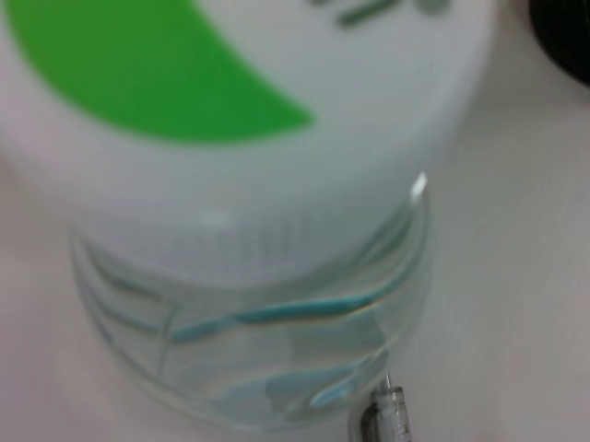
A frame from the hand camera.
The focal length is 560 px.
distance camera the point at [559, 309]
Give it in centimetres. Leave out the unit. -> 20.5
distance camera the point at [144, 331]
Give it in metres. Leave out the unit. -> 0.200
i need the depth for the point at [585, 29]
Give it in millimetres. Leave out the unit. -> 212
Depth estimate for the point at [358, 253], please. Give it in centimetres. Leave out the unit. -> 21.4
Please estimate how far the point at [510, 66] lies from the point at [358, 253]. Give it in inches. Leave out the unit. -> 4.0
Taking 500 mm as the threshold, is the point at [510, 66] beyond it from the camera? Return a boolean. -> false
